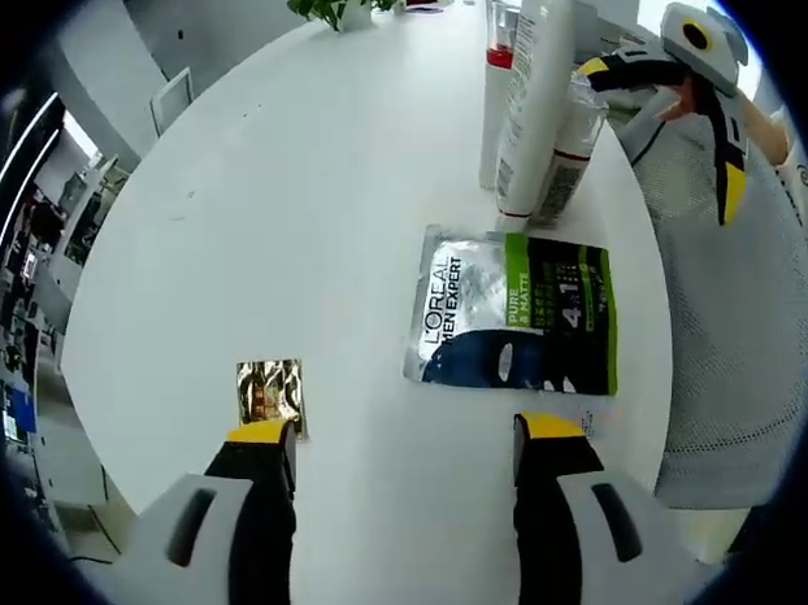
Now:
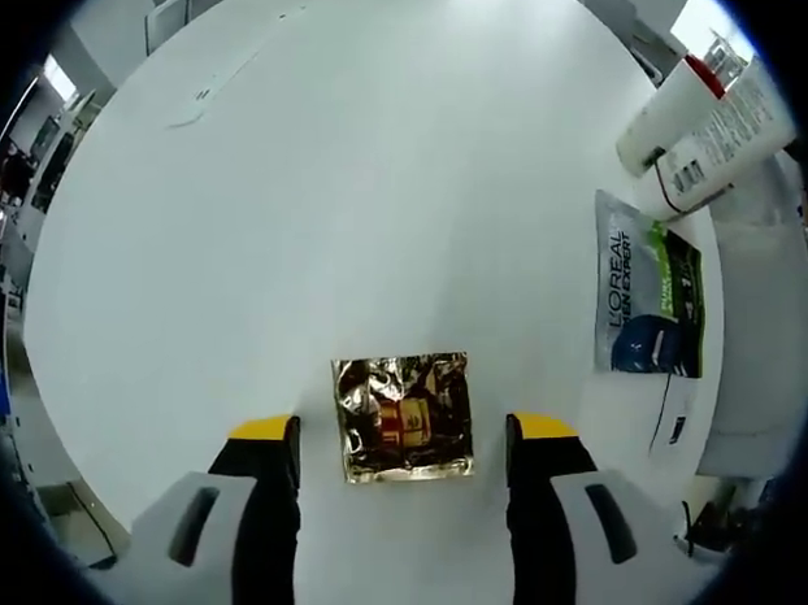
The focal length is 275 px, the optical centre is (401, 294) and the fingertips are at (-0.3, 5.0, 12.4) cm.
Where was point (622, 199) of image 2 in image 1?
[470, 224]
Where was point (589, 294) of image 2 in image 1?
[403, 318]
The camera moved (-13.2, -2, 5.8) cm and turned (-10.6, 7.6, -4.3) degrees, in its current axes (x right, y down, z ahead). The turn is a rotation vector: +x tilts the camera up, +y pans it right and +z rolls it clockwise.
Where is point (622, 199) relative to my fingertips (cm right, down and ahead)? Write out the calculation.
In image 1: (470, 224)
Lens distortion: too large to triangulate
Depth ~ 14.5 cm
Right of the camera ~ 16.4 cm
Down from the camera ~ -7.0 cm
Offset = (right, down, depth) - fingertips = (16.4, -7.0, 14.5) - (-0.3, 5.0, 12.4) = (16.7, -12.0, 2.1) cm
Would closing now pinch that exact spot? no
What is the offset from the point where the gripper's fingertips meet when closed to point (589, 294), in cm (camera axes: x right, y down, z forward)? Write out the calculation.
In image 1: (403, 318)
Lens distortion: too large to triangulate
Depth ~ 13.1 cm
Right of the camera ~ 10.7 cm
Down from the camera ~ 0.0 cm
Offset = (right, down, depth) - fingertips = (10.7, 0.0, 13.1) - (-0.3, 5.0, 12.4) = (11.0, -5.0, 0.7) cm
Would closing now pinch that exact spot? no
